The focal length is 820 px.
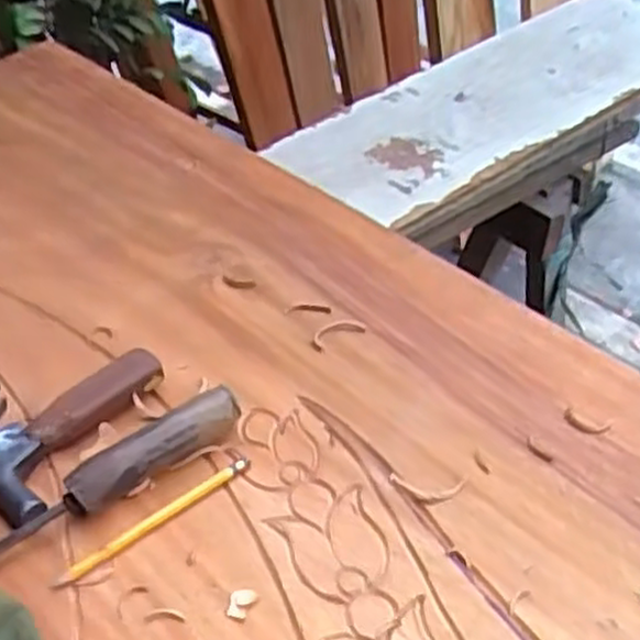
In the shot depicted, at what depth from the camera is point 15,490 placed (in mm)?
510

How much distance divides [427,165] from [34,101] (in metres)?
0.42

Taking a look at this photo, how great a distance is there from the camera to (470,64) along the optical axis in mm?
981

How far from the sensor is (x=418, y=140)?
0.87 m

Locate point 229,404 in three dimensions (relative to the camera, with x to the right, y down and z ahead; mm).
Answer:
(-61, 58, 549)

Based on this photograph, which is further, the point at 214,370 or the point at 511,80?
the point at 511,80

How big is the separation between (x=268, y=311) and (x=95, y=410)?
166mm

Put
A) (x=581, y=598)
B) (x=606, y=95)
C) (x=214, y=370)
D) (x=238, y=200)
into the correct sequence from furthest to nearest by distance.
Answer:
(x=606, y=95), (x=238, y=200), (x=214, y=370), (x=581, y=598)

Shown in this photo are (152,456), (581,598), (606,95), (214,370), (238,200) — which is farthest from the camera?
(606,95)

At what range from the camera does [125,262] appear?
705mm

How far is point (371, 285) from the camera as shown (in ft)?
2.22

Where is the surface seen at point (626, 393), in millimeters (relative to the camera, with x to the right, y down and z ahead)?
(216, 53, 583)

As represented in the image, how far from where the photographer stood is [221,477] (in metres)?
0.54

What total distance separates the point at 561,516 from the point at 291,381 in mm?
213

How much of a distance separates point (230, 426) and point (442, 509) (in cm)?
15.3

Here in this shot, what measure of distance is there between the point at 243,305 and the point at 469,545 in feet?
0.90

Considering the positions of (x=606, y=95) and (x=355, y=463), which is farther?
(x=606, y=95)

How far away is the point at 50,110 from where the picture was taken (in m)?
0.91

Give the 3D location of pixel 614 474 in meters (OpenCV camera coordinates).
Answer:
(0.193, 0.102, 0.532)

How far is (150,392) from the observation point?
1.934ft

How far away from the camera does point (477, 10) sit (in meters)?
2.16

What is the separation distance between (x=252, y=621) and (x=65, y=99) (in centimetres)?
66.4

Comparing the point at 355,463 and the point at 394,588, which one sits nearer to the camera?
the point at 394,588
